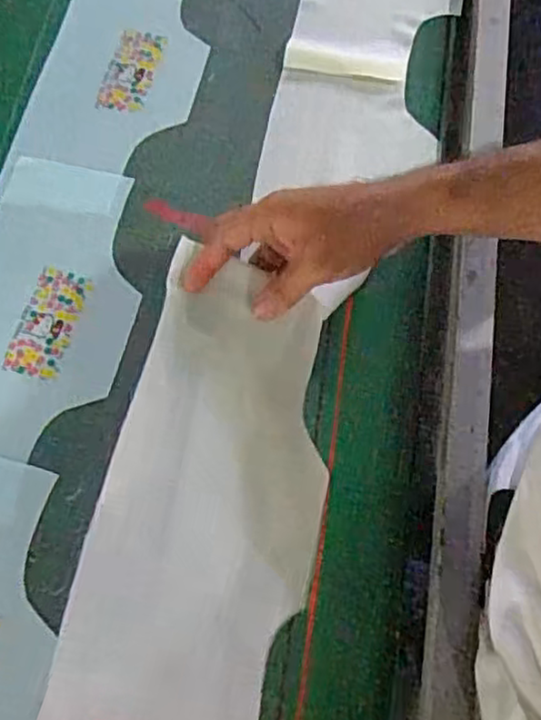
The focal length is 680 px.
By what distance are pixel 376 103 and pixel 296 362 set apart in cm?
31.1

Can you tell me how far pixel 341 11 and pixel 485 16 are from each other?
148 mm

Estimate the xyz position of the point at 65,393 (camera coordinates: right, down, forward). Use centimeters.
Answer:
(-17.4, 2.8, 59.1)

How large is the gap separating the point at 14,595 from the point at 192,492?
197 millimetres

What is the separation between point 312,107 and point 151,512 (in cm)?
41.9

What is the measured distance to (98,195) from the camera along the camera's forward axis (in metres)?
0.647

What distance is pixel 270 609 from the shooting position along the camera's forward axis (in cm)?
44.7

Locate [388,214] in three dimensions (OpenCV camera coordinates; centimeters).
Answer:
(7.6, -9.4, 43.3)

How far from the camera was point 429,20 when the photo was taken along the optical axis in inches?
26.76

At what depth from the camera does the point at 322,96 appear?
656mm

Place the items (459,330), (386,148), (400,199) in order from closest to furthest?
(400,199) → (459,330) → (386,148)

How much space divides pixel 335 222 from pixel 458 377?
20.9cm

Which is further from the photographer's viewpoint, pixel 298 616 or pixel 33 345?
pixel 33 345

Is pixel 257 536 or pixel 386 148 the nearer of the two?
pixel 257 536

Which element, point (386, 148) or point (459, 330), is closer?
point (459, 330)

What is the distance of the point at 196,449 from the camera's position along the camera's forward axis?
458 millimetres

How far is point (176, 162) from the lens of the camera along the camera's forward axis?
26.24 inches

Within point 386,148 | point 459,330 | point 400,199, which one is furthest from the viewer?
point 386,148

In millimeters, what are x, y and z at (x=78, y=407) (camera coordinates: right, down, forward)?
(-162, 39, 587)

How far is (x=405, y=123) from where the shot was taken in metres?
0.632

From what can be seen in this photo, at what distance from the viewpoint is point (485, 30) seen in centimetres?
68.3

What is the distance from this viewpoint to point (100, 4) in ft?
2.396

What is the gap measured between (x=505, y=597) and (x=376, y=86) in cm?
48.2
